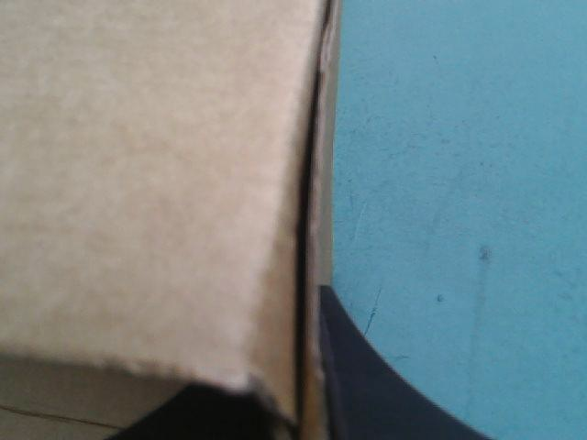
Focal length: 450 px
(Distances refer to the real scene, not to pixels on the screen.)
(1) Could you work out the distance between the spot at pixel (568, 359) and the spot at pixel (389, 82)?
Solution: ~19.8 cm
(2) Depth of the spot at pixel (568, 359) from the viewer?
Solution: ~23.2 cm
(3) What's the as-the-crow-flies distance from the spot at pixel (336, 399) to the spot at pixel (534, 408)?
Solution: ~20.2 cm
